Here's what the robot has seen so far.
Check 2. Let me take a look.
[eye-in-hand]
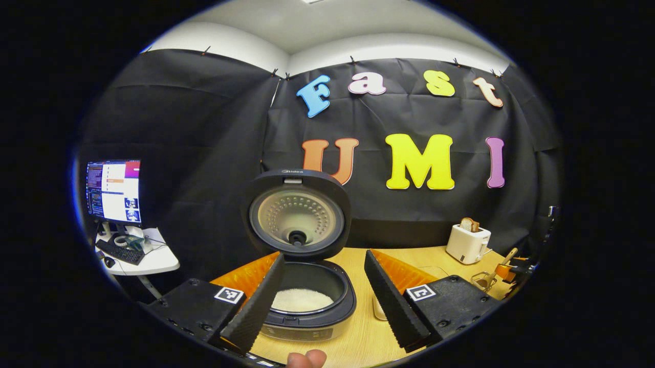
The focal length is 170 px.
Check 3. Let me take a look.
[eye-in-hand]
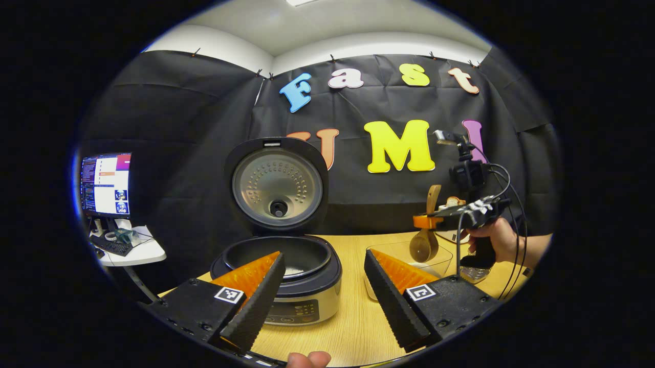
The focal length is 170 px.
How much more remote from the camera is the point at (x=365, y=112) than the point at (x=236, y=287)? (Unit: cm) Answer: Roughly 66.2cm
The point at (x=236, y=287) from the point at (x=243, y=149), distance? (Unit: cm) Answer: Roughly 25.3cm
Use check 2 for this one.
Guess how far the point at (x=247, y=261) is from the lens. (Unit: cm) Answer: Roughly 82.0cm
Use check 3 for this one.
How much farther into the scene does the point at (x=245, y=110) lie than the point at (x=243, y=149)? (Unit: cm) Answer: Roughly 62.6cm
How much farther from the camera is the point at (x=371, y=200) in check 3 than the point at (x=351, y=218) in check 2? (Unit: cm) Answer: 42.2cm
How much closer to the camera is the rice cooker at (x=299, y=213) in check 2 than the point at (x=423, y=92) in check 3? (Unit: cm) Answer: 30.8cm
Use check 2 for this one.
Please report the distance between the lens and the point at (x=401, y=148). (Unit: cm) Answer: Roughly 65.9cm
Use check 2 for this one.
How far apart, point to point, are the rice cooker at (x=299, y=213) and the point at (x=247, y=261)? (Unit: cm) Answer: Roughly 82.8cm
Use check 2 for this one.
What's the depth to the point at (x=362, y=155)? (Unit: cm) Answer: Roughly 74.5cm
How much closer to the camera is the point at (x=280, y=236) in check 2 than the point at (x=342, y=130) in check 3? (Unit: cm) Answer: 46.7cm
